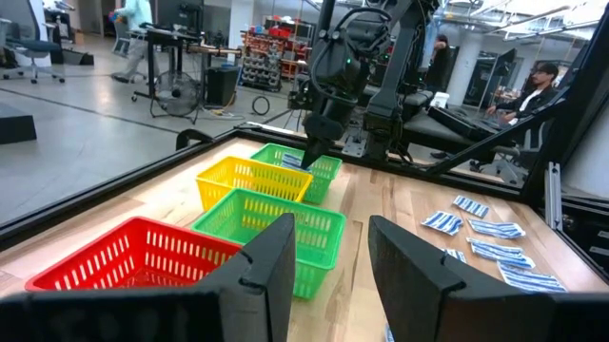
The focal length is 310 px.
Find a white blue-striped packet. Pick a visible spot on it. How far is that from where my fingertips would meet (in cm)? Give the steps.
Where the fingertips would meet: pixel (335, 227), depth ≈ 11.0 cm
White blue-striped packet: pixel (442, 221), depth ≈ 55.8 cm
Forward = object depth − fingertip depth = 55.8 − 11.0 = 44.8 cm
Right of the fingertips ≈ 23.7 cm
Down from the fingertips ≈ 6.8 cm
Straight-line distance = √(forward² + right² + down²) = √(44.8² + 23.7² + 6.8²) = 51.1 cm
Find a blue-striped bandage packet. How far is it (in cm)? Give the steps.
Pixel: (531, 281)
Edges: (502, 274), (565, 290)
Apparent span = √((565 − 502)² + (290 − 274)²) = 65 px
Real span ≈ 8.5 cm
Depth = focal length × real span ÷ apparent span = 310 × 8.5 ÷ 65 = 40.5 cm
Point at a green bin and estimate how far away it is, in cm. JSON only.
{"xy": [248, 209], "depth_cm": 42.9}
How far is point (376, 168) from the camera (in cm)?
75.9
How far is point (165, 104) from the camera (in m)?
3.345
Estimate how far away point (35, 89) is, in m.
3.415
